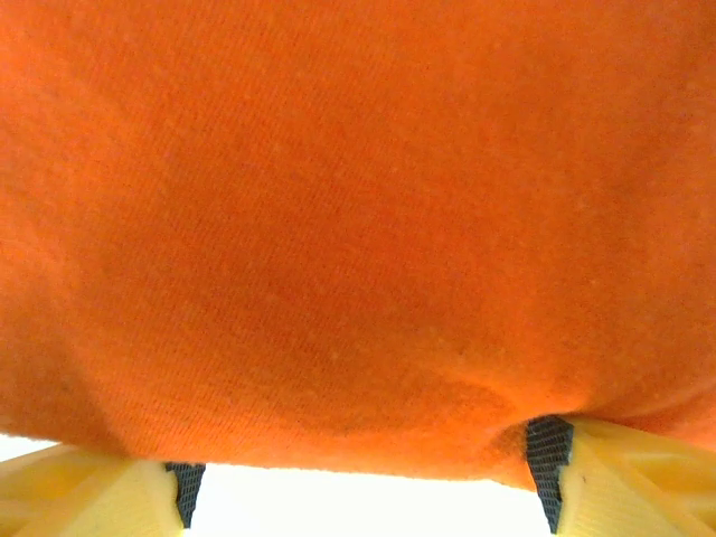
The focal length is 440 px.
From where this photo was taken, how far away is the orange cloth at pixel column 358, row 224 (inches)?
2.9 in.

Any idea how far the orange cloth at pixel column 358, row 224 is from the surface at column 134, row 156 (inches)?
1.4 in.

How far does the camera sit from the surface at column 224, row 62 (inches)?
2.5 in.

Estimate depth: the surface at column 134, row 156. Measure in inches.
2.5 in.

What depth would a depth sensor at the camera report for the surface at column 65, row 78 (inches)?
2.4 in.

